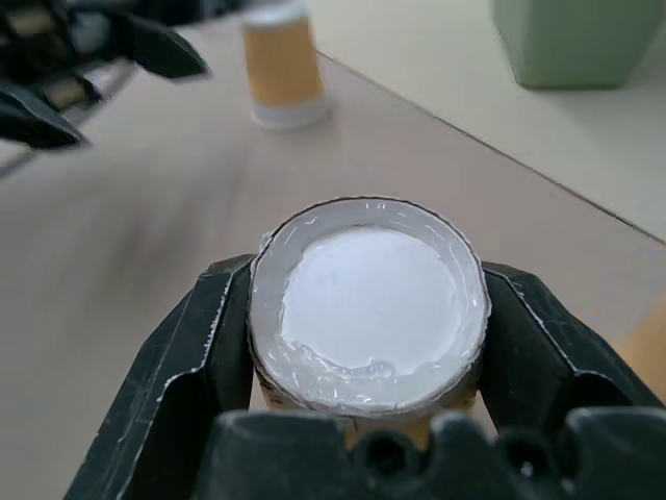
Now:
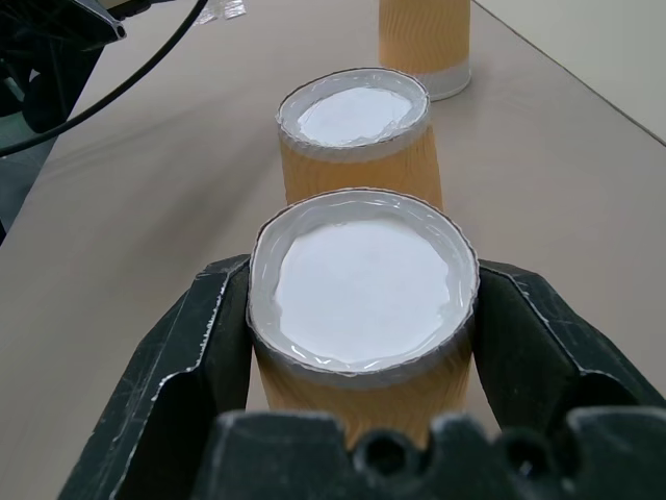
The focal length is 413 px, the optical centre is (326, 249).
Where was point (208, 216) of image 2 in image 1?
[139, 242]
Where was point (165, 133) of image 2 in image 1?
[58, 181]
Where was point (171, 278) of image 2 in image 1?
[126, 298]
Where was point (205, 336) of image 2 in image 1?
on the gripper
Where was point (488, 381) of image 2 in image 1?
on the gripper
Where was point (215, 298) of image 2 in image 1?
on the gripper
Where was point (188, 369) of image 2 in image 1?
on the gripper
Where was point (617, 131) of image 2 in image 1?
[432, 134]
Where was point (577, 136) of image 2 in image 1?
[409, 141]
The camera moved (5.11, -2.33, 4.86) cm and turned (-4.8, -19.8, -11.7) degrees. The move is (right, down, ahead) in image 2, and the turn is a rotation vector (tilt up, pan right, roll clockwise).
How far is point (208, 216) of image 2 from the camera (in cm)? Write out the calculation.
In image 1: (139, 242)
Lens distortion: small
Without the rotation = (139, 242) rotated by (4.8, 19.8, 11.7) degrees = (300, 188)
Shift in x = 300 - 208 = 92 px
Pixels from centre = 300 - 326 = -26 px
Depth = (focal length * move right - pixels from centre * move ahead) / shift = (413 * 5.11 - (-26) * 4.86) / 92 = (2110.43 - (-126.36)) / 92 = 2236.79 / 92 = 24.3 cm
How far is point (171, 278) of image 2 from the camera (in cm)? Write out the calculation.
In image 1: (126, 298)
Lens distortion: small
Without the rotation = (126, 298) rotated by (4.8, 19.8, 11.7) degrees = (280, 236)
Shift in x = 280 - 171 = 109 px
Pixels from centre = 280 - 326 = -46 px
Depth = (focal length * move right - pixels from centre * move ahead) / shift = (413 * 5.11 - (-46) * 4.86) / 109 = (2110.43 - (-223.56)) / 109 = 2333.99 / 109 = 21.4 cm
